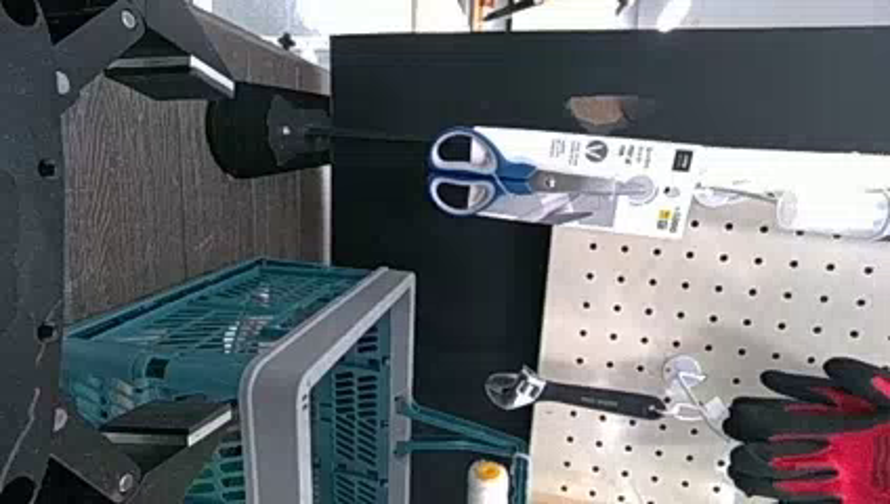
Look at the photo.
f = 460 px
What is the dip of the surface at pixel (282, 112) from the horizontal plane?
5 degrees.
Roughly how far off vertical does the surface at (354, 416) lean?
6 degrees.
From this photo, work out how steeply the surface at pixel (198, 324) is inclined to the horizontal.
86 degrees.
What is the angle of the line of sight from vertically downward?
80 degrees.
